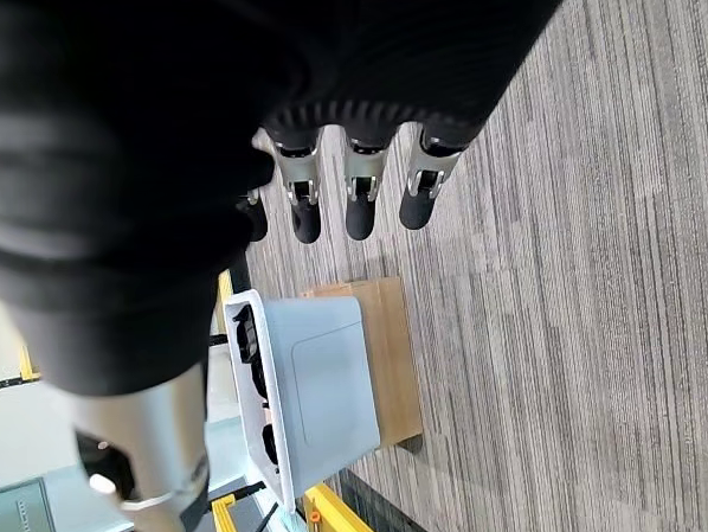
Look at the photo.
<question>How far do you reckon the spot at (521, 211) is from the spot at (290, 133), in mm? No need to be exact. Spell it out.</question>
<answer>Six hundred forty millimetres</answer>
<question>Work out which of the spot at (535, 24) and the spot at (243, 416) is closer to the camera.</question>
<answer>The spot at (535, 24)</answer>
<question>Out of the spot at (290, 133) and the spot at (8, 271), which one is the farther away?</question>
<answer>The spot at (290, 133)</answer>
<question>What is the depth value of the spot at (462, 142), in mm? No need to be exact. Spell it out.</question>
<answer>One hundred five millimetres</answer>
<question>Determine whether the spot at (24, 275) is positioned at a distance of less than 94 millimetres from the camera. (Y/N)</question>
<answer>Y</answer>
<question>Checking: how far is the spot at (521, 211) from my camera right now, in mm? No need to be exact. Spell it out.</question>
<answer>Six hundred sixty-five millimetres</answer>
